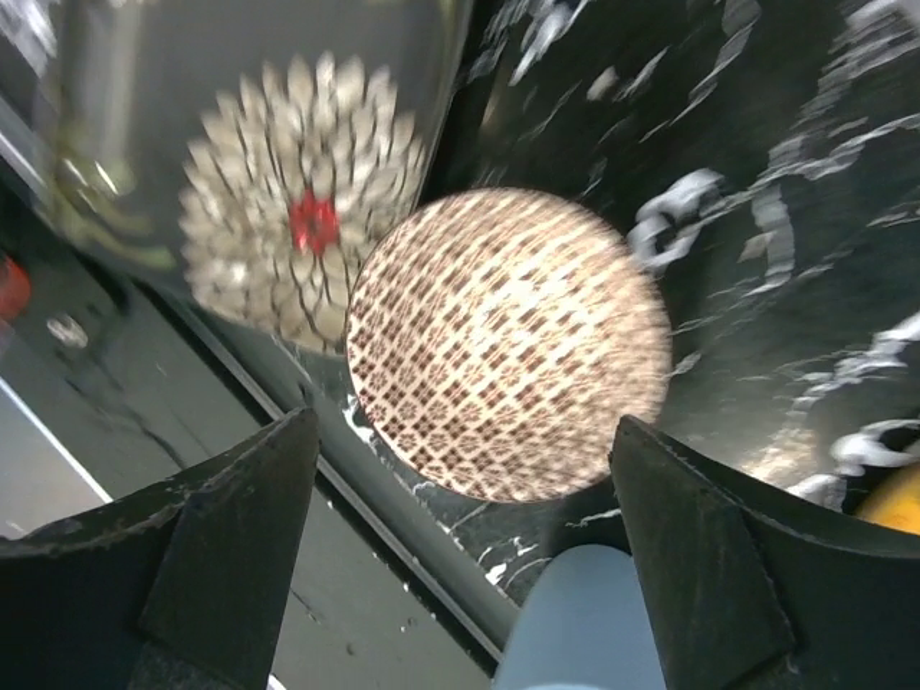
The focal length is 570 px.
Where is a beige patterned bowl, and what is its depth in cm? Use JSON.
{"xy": [509, 329], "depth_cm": 18.8}
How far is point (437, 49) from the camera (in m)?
0.22
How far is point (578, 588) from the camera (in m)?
0.24
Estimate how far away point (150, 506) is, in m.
0.08
